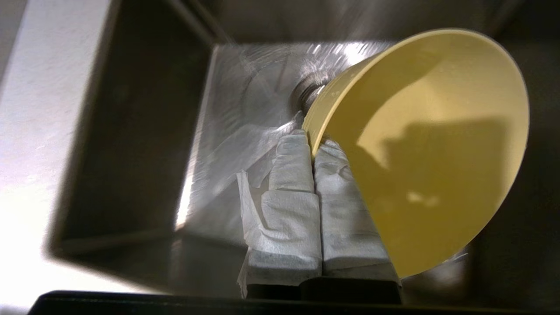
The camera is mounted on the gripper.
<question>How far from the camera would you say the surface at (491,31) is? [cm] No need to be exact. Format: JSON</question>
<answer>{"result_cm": 37}</answer>
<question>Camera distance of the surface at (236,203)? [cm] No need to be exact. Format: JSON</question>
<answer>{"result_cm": 49}</answer>
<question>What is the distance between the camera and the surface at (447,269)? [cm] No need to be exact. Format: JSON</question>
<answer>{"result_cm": 39}</answer>
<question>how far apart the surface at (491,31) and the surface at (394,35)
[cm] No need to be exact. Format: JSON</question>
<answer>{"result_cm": 12}</answer>
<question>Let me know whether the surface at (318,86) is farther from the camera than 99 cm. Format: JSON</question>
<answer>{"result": false}</answer>
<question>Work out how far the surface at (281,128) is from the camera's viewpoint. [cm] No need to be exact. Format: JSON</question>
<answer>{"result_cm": 50}</answer>
